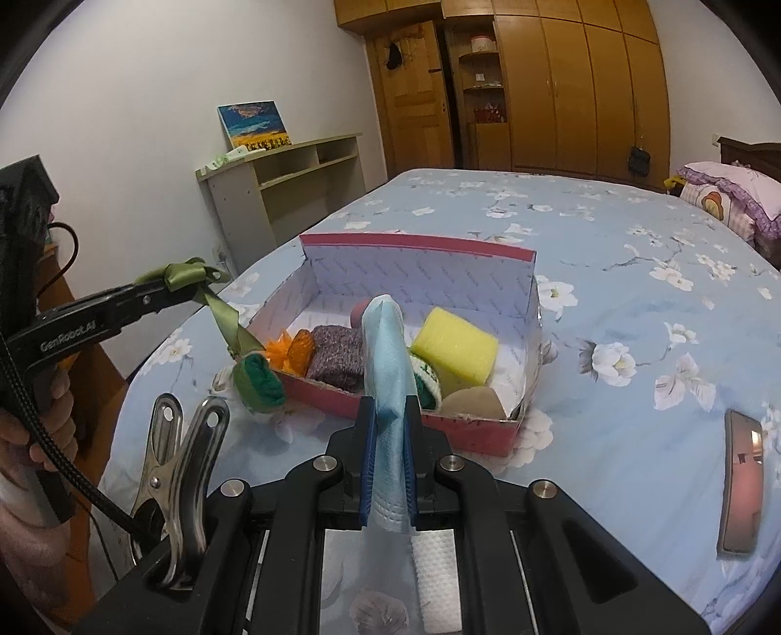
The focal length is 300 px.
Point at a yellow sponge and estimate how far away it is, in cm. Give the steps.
Pixel: (448, 342)
Opposite edges: (420, 329), (492, 369)
Apparent size = sqrt((492 - 420)^2 + (369 - 329)^2) = 82 px
Real size: about 6.8 cm
Distance from the camera = focal length * real size / apparent size = 300 * 6.8 / 82 = 24.9 cm
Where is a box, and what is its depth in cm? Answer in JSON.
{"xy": [483, 283], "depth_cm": 30.0}
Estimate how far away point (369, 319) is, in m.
0.152
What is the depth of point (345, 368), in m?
0.250
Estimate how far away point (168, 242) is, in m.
1.125
